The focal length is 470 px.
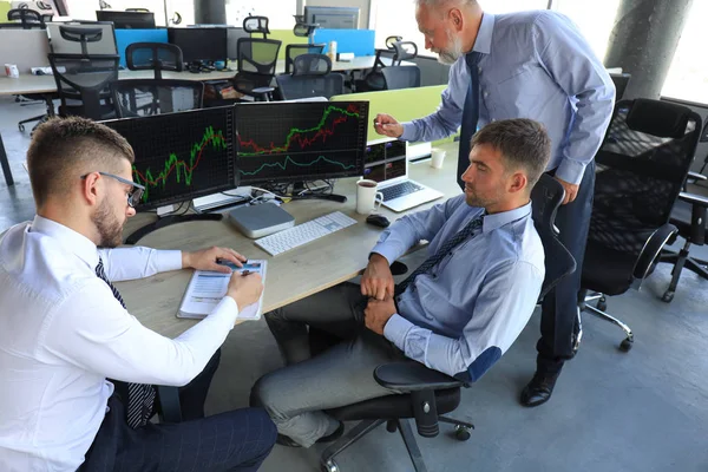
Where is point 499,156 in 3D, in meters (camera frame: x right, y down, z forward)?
(0.44, -0.24, 1.42)

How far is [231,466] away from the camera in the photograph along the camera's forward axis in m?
1.31

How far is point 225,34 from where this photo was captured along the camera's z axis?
5.60m

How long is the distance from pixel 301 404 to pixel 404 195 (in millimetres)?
1153

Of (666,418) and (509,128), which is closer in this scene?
(509,128)

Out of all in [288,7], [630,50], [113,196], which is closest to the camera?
[113,196]

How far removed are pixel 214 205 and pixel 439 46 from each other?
1157 millimetres

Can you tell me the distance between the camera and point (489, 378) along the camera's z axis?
2291 mm

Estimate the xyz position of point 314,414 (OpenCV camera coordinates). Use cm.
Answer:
(-14, 61, 162)

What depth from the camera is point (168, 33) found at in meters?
5.37

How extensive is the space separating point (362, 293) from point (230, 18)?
923 centimetres

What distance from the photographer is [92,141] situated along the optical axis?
104 centimetres

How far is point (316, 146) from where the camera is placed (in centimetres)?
210

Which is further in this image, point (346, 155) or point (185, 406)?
point (346, 155)

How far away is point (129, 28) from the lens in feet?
17.6

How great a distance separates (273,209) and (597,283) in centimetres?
154

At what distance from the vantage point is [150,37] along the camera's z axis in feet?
17.6

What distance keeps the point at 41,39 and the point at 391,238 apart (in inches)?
185

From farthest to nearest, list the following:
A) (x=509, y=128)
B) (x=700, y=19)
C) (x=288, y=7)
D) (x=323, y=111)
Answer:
(x=288, y=7)
(x=700, y=19)
(x=323, y=111)
(x=509, y=128)

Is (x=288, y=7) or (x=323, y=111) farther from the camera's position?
(x=288, y=7)

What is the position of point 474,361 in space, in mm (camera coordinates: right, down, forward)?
(344, 357, 1345)

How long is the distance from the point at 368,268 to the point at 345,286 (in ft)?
0.78

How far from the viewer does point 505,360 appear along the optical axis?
2404mm
